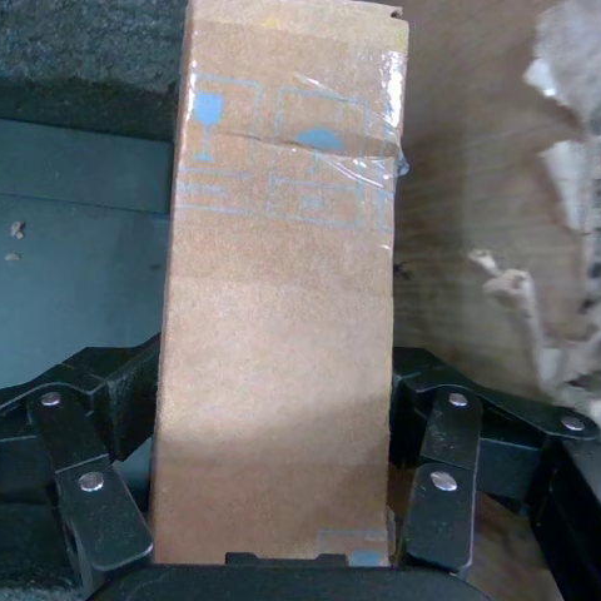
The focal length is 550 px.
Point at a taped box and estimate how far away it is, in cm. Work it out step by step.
Location: (282, 276)
Endpoints: (168, 278), (391, 286)
Apparent span = √((391 - 168)² + (286 - 278)²) = 223 px
Real span ≈ 5.0 cm
Depth = focal length × real span / apparent span = 550 × 5.0 / 223 = 12.3 cm
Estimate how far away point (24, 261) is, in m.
0.316
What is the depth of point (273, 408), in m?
0.118
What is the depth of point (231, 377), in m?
0.118
